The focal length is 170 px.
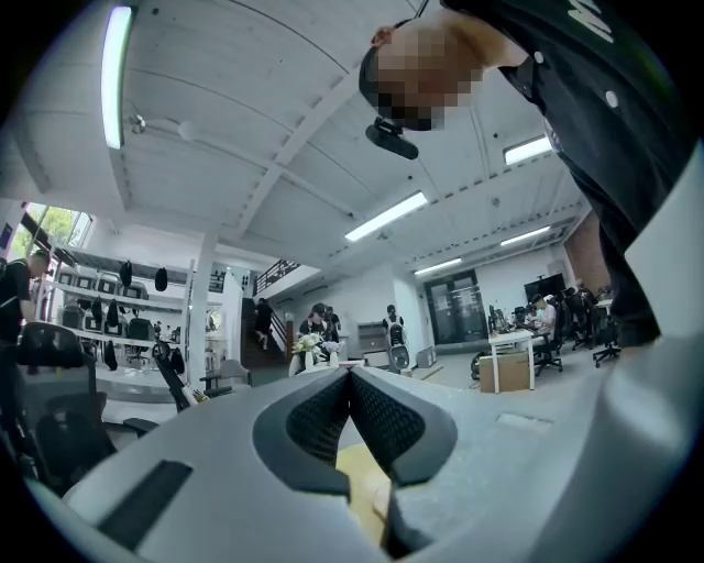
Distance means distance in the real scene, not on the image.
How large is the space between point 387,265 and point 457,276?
9.495ft

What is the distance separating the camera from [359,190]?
2070 mm

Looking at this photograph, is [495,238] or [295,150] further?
[495,238]

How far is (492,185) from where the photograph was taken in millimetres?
1819

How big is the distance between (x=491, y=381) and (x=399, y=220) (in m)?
2.995

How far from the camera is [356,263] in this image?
4.365 m

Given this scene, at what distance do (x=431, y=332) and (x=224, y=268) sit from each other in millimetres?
10503

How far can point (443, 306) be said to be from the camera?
5.394 metres

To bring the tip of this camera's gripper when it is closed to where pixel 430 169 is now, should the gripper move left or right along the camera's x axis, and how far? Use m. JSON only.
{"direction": "right", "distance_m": 0.987}

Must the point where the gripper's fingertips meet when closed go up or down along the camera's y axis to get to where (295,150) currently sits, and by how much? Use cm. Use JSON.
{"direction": "up", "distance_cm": 130.2}

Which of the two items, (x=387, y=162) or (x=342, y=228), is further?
(x=342, y=228)

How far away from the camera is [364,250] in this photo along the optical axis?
12.124ft

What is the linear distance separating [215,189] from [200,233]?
2.842 ft

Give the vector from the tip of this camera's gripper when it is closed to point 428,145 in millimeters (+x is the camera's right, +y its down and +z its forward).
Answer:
(838, -1579, 1326)

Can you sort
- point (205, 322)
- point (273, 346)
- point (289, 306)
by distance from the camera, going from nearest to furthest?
point (205, 322), point (273, 346), point (289, 306)

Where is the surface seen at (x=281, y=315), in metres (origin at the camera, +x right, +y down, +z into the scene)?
(-2.836, 1.273, 6.337)

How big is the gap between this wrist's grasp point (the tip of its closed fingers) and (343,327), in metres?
4.861

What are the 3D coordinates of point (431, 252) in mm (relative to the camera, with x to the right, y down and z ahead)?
(2094, -816, 4090)

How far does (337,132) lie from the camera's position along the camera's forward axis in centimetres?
129.8

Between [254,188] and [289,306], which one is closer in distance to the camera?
[254,188]

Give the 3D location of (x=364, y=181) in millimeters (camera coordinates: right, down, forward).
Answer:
(164, -1297, 1934)

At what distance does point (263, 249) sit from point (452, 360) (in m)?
5.492

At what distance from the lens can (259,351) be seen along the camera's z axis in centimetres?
468.2

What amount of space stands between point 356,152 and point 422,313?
5.071 m

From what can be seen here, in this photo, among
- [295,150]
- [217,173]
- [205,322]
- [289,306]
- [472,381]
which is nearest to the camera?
[295,150]

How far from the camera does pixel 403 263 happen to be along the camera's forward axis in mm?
4620

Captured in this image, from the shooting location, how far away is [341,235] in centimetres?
309.6
